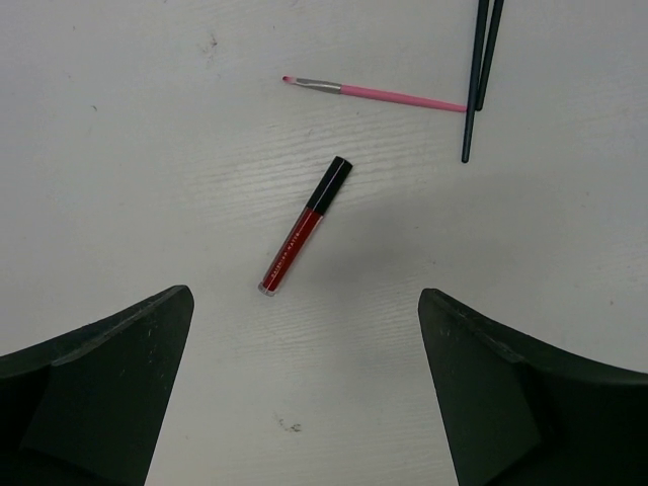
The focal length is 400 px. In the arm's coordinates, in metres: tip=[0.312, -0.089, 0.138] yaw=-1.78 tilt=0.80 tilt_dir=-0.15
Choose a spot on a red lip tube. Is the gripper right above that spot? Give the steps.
Red lip tube: at (316, 208)
Going straight down, the gripper lands at: (323, 259)
Gap right in the picture: about -0.004 m
Gap up in the picture: about 0.035 m
Picture right, in the arm's axes = (cos(yaw), sin(yaw)) = (cos(-1.78), sin(-1.78)) = (-0.208, -0.978)
Picture up, in the arm's axes = (-sin(yaw), cos(yaw)) = (0.978, -0.208)
Move = gap right * picture right + gap up * picture up = -0.004 * (-0.208, -0.978) + 0.035 * (0.978, -0.208) = (0.035, -0.003) m
Target = tip + move = (0.312, -0.089) + (0.035, -0.003) = (0.347, -0.092) m
Distance to move = sqrt(0.035^2 + (-0.003)^2) = 0.035 m
Lined up (within 0.02 m)? 0.035 >= 0.02, so no
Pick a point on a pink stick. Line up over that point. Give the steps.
Pink stick: at (358, 91)
Going straight down, the gripper lands at: (323, 259)
Gap right in the picture: about 0.022 m
Gap up in the picture: about 0.109 m
Picture right, in the arm's axes = (cos(yaw), sin(yaw)) = (cos(-1.78), sin(-1.78)) = (-0.208, -0.978)
Picture up, in the arm's axes = (-sin(yaw), cos(yaw)) = (0.978, -0.208)
Move = gap right * picture right + gap up * picture up = 0.022 * (-0.208, -0.978) + 0.109 * (0.978, -0.208) = (0.102, -0.044) m
Target = tip + move = (0.312, -0.089) + (0.102, -0.044) = (0.414, -0.133) m
Distance to move = sqrt(0.102^2 + (-0.044)^2) = 0.111 m
Already lined up (within 0.02 m)? 0.111 >= 0.02, so no
